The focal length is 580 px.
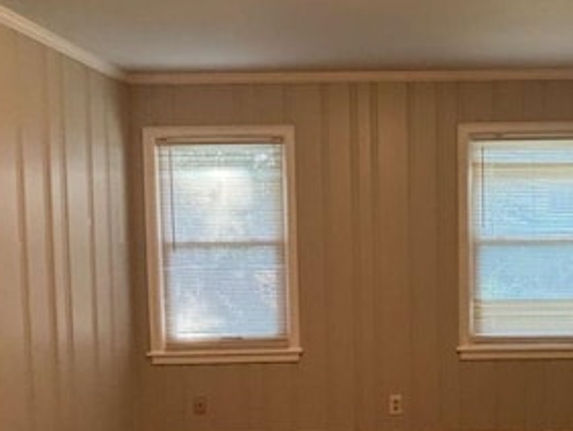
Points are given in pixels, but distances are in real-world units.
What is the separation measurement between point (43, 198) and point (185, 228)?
1032 millimetres

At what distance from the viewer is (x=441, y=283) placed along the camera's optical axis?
362 centimetres

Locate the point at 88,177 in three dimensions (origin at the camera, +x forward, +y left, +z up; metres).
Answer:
(3.49, 1.05, 0.20)

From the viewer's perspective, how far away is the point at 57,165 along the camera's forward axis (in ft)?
10.5

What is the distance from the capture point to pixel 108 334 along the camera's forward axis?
3.63 metres

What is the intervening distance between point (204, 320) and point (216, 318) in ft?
0.26

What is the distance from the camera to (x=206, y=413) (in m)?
3.90

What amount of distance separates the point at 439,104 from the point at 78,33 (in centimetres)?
203

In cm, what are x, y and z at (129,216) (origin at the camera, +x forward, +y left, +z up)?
(395, 96, -2)

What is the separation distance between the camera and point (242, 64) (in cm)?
361

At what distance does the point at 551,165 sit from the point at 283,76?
5.92 ft

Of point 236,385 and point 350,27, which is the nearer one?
point 350,27

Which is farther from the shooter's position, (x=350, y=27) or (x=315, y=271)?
(x=315, y=271)

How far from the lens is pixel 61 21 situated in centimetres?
294

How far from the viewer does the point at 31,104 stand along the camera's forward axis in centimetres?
299

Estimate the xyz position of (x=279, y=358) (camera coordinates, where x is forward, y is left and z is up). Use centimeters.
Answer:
(381, 2, -94)

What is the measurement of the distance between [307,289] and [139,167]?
52.4 inches

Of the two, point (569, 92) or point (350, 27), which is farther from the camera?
point (569, 92)

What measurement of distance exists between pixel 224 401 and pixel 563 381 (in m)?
2.22

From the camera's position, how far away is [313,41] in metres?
3.09

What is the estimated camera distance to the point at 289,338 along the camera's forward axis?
3.80 metres
